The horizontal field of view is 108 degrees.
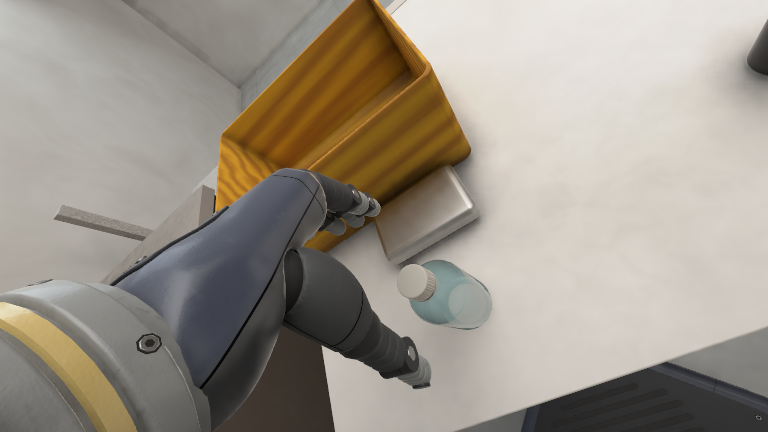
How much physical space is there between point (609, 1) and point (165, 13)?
3721 millimetres

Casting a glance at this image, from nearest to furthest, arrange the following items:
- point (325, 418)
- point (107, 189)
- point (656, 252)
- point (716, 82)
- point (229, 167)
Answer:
point (656, 252)
point (716, 82)
point (229, 167)
point (325, 418)
point (107, 189)

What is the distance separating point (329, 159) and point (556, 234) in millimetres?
266

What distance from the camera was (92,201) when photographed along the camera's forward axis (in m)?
1.44

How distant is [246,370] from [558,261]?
31.5 cm

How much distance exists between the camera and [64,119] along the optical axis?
1.55 metres

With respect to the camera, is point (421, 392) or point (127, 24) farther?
point (127, 24)

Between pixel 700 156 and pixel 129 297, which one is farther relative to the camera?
pixel 700 156

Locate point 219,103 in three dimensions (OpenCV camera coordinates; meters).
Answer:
(-1.654, -1.131, 2.833)

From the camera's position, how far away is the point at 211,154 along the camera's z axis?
234.1 centimetres

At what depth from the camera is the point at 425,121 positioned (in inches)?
12.75

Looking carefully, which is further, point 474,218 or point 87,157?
point 87,157

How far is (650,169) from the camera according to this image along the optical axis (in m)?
0.28

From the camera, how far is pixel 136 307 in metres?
0.06

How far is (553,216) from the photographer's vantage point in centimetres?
31.6

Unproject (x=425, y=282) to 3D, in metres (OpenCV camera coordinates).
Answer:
(0.032, 0.052, 0.219)

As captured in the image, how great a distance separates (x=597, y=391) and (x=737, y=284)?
528 mm

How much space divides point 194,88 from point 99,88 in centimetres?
89.0

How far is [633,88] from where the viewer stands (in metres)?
0.32

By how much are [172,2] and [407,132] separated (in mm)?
3623

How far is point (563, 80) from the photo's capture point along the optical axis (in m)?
0.37

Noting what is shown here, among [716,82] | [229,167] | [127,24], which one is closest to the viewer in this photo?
[716,82]

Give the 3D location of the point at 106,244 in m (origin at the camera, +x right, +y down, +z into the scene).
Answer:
(-1.371, 0.141, 1.392)
